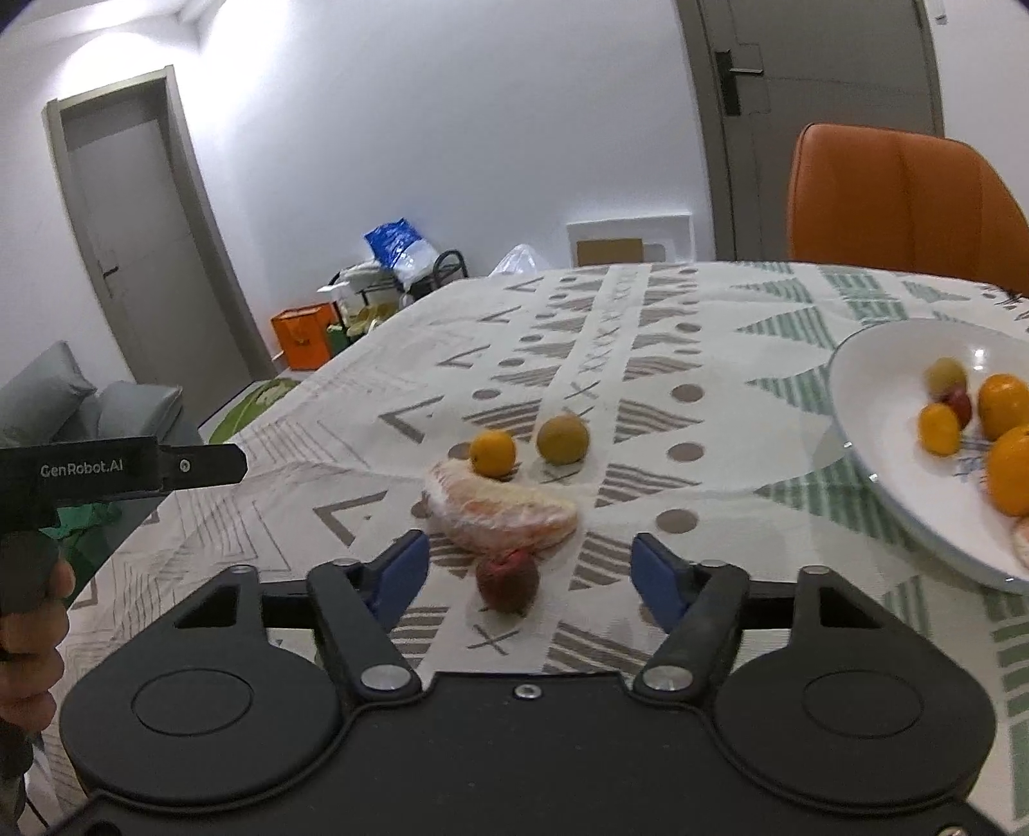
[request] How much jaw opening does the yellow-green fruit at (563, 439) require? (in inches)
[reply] 1.1 in
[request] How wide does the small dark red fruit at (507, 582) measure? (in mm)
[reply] 24 mm
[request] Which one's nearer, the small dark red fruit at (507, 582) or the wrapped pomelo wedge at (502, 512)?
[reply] The small dark red fruit
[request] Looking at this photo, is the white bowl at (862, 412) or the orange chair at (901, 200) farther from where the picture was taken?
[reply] The orange chair
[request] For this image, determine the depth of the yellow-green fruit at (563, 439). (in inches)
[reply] 9.4 in
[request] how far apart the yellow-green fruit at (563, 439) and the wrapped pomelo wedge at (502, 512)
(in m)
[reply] 0.058 m
